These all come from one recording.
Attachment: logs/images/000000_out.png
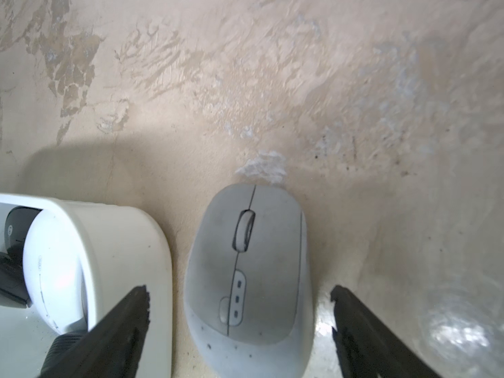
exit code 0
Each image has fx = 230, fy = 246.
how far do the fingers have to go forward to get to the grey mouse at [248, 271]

0.013m

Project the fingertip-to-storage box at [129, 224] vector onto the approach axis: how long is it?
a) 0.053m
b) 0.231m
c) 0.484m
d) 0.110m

a) 0.053m

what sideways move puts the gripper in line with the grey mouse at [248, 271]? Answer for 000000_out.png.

0.004m to the right

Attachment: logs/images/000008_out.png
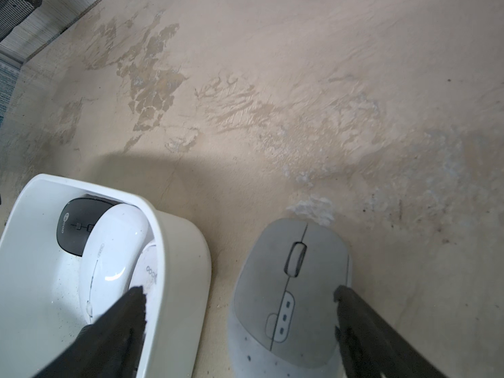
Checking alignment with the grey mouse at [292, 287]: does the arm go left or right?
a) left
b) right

b) right

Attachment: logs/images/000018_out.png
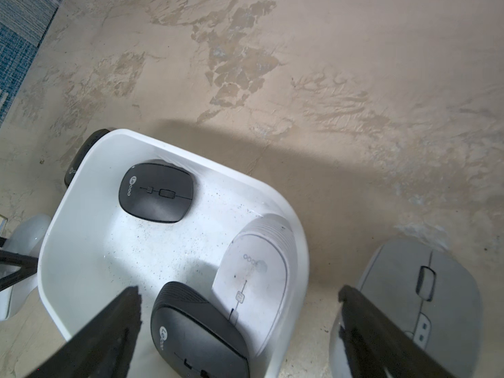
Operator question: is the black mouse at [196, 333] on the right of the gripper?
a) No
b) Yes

a) No

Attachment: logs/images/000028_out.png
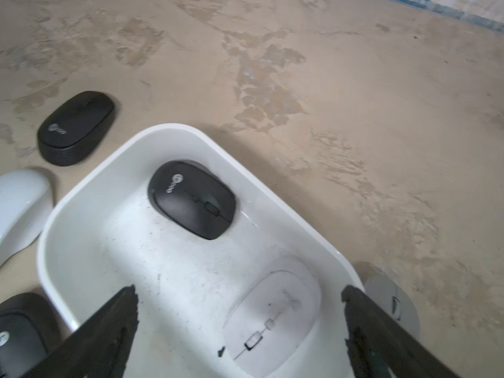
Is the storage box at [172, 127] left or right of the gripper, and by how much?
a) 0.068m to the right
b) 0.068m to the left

b) 0.068m to the left

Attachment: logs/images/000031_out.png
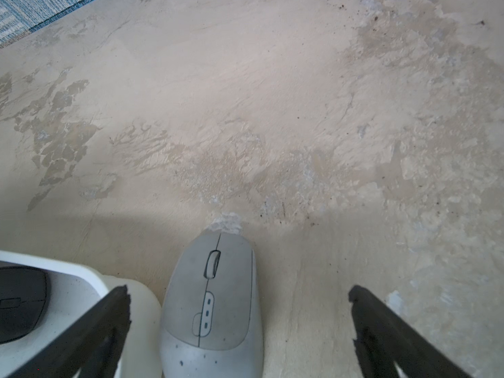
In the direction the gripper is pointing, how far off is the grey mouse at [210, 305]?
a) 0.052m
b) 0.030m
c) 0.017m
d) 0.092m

b) 0.030m

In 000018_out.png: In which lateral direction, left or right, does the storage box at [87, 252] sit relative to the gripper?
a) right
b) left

b) left

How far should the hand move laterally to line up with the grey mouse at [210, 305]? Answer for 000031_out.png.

0.019m to the left

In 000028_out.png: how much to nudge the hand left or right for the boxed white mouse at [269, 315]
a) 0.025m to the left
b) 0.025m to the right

b) 0.025m to the right

